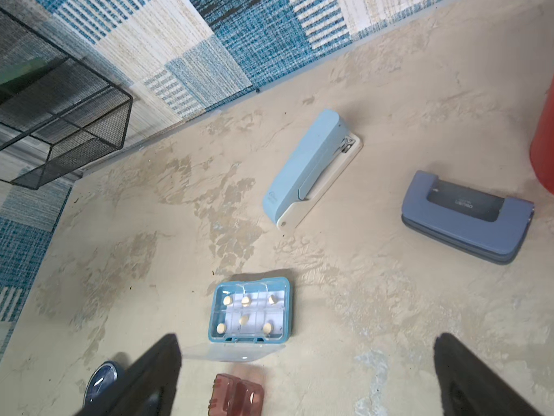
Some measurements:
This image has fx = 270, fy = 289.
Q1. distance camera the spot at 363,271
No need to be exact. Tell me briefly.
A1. Roughly 306 millimeters from the viewpoint.

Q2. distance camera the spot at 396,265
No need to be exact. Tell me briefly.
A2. Roughly 288 millimeters from the viewpoint.

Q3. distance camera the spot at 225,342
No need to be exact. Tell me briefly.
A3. Roughly 354 millimeters from the viewpoint.

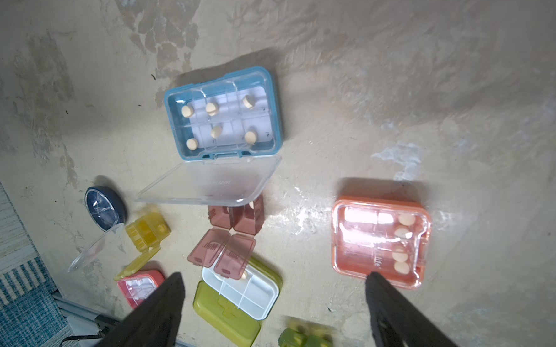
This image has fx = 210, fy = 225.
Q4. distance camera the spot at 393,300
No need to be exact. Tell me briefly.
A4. Roughly 77 millimeters from the viewpoint.

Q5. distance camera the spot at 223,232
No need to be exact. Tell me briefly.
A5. Roughly 224 millimeters from the viewpoint.

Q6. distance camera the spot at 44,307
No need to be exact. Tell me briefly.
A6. Roughly 577 millimeters from the viewpoint.

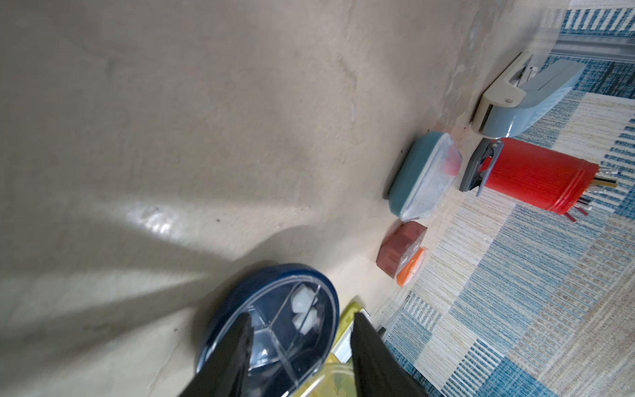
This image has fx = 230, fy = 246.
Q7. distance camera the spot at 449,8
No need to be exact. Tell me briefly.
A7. Roughly 124 millimeters from the viewpoint.

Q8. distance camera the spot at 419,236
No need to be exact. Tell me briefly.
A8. Roughly 248 millimeters from the viewpoint.

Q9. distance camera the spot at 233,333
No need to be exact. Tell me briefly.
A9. Roughly 77 millimeters from the viewpoint.

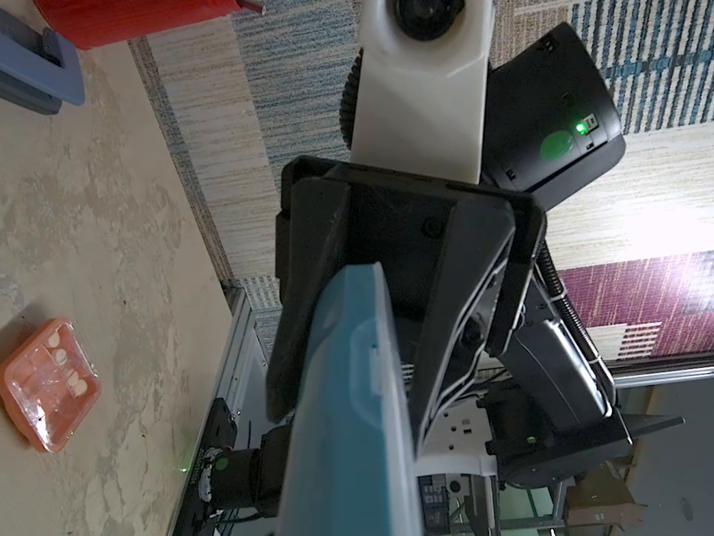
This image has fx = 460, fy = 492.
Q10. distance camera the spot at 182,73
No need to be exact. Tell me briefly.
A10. Roughly 596 millimeters from the viewpoint.

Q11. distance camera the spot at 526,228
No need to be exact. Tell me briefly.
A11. Roughly 161 millimeters from the viewpoint.

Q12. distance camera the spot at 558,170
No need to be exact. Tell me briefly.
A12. Roughly 232 millimeters from the viewpoint.

